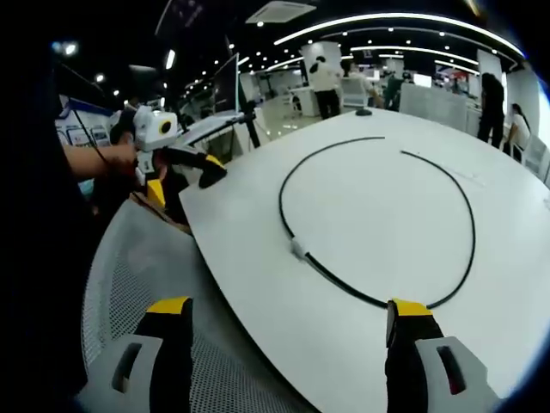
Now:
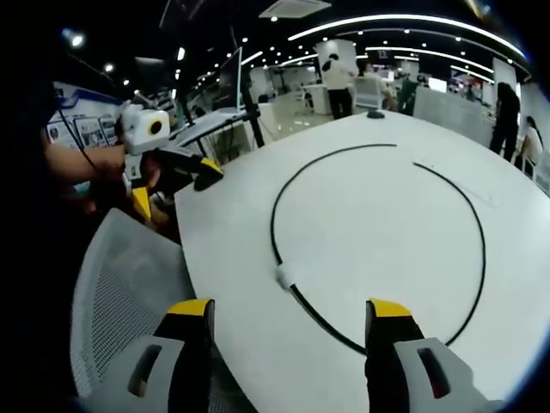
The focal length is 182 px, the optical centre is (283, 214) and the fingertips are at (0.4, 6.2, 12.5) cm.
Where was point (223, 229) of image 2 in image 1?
[232, 220]
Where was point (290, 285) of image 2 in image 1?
[305, 253]
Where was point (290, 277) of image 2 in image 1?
[304, 247]
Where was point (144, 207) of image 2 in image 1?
[159, 197]
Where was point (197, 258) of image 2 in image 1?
[210, 245]
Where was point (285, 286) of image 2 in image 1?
[300, 256]
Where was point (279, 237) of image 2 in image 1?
[289, 217]
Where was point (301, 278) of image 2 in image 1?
[312, 248]
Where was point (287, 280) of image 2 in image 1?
[302, 250]
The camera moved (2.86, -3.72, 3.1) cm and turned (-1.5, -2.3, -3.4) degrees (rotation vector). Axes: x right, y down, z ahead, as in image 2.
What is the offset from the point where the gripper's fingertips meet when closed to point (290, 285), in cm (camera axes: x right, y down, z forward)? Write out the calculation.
In image 1: (305, 253)
Lens distortion: too large to triangulate
Depth by eye ≈ 21.4 cm
Right of the camera ≈ 1.0 cm
Down from the camera ≈ 8.8 cm
Offset = (right, down, depth) − fingertips = (1.0, 8.8, 21.4) − (0.4, 6.2, 12.5) = (0.6, 2.6, 8.9) cm
Between the fingers? no
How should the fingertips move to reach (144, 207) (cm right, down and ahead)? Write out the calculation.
In image 1: (159, 197)
Lens distortion: too large to triangulate
Depth by eye ≈ 22.6 cm
Right of the camera ≈ -21.8 cm
Down from the camera ≈ -1.0 cm
Offset = (right, down, depth) − fingertips = (-21.8, -1.0, 22.6) − (0.4, 6.2, 12.5) = (-22.2, -7.2, 10.1) cm
Between the fingers? no
